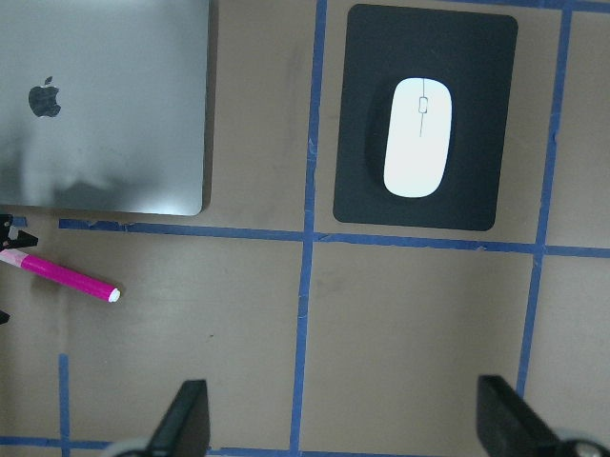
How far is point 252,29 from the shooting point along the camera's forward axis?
42.1cm

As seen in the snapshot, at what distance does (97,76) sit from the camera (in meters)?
0.42

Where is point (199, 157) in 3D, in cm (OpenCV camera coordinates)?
(-10.4, -6.9, 43.0)

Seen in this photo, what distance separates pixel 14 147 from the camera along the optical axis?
0.42m

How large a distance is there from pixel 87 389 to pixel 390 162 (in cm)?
39.3

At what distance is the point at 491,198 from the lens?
44.9 centimetres

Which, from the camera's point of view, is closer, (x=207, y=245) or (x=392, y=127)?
(x=392, y=127)

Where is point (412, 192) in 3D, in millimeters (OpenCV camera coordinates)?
(102, -35, 429)

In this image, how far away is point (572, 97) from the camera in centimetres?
43.7

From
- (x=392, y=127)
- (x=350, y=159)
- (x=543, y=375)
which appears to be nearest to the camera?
(x=392, y=127)

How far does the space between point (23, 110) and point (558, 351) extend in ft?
1.95

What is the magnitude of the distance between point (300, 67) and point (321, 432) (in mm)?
382

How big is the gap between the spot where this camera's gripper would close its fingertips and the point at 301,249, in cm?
29.5

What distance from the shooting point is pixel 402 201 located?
1.469 ft

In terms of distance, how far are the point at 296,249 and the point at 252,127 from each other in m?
0.13

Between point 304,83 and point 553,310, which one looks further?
point 553,310

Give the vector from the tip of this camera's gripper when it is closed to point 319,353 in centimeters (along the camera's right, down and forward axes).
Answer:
(0.2, 7.5, 30.8)

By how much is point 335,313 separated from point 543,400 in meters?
0.25

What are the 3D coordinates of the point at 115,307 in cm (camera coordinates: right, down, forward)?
(-19.7, 8.2, 45.7)

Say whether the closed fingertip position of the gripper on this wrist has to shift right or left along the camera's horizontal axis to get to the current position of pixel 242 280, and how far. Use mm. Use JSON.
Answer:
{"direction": "left", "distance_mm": 78}

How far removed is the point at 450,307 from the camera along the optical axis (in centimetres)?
46.4

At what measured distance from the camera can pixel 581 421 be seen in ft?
1.59

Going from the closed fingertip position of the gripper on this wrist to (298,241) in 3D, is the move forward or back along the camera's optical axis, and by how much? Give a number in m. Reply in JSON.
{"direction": "forward", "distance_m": 0.291}

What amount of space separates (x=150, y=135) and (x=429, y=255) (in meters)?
0.30

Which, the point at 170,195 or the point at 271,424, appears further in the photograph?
the point at 271,424

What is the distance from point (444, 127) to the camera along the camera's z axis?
415 mm

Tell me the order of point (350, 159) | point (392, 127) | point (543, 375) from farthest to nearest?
point (543, 375) → point (350, 159) → point (392, 127)
